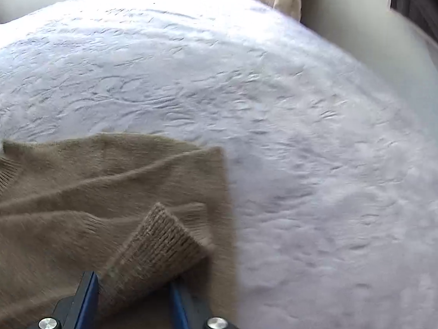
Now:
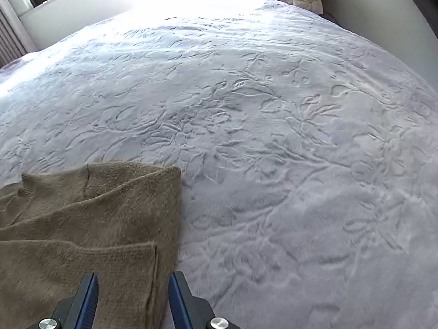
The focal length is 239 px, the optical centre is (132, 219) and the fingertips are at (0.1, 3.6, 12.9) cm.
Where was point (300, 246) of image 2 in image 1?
[336, 234]
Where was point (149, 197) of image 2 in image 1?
[201, 176]
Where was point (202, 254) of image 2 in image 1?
[257, 239]
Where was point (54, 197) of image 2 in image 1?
[54, 172]
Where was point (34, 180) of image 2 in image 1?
[21, 150]
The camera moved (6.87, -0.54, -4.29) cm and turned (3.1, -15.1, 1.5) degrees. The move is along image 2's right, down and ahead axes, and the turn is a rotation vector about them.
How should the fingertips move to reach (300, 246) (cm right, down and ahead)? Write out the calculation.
Same point in image 1: (336, 234)
Lens distortion: too large to triangulate
Depth by eye ≈ 12.6 cm
Right of the camera ≈ 10.9 cm
Down from the camera ≈ 1.8 cm
Offset = (right, down, depth) - fingertips = (10.9, 1.8, 12.6) - (0.1, 3.6, 12.9) = (10.8, -1.8, -0.3) cm
If I closed now, would that point be between the fingertips? no
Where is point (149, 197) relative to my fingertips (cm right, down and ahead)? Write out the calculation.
Same point in image 1: (201, 176)
Lens distortion: small
Without the rotation = (201, 176) rotated by (-3.1, 15.1, -1.5) degrees = (275, 182)
Parallax in x = 275 - 149 = 126 px
Pixels from centre = 275 - 132 = 143 px
Depth = (focal length × move right - pixels from centre × move ahead) / parallax = (239 × 6.87 - 143 × (-4.29)) / 126 = (1641.93 - (-613.47)) / 126 = 2255.4 / 126 = 17.9 cm
Right of the camera = (x - centre x) × depth / focal length = (149 - 132) × 17.9 / 239 = 1.3 cm
Down from the camera = (y - centre y) × depth / focal length = (197 - 219) × 17.9 / 239 = -1.6 cm
Offset = (right, down, depth) - fingertips = (1.3, -1.6, 17.9) - (0.1, 3.6, 12.9) = (1.2, -5.2, 5.0) cm
If I closed now, would that point be between the fingertips? no
